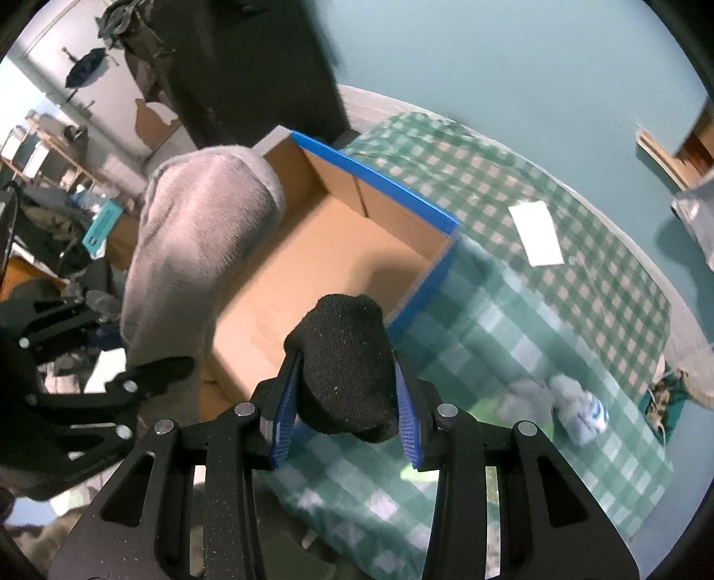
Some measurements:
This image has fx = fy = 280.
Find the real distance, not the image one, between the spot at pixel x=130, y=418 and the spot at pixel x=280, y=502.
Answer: ~26.7 centimetres
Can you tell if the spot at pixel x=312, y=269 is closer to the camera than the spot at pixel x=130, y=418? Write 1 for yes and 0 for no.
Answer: 0
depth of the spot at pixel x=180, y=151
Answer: ~181.8 centimetres
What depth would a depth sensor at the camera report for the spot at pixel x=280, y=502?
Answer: ~26.1 centimetres
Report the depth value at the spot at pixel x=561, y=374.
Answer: ~23.5 centimetres
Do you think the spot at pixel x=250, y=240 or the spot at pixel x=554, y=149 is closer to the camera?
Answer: the spot at pixel x=250, y=240
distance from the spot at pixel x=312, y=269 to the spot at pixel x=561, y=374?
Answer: ~33.6 centimetres
